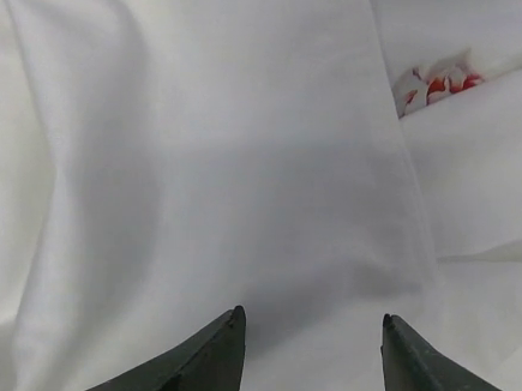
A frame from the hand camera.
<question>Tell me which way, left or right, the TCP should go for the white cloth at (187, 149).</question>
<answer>left</answer>
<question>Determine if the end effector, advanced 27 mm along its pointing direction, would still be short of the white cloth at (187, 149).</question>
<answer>yes</answer>
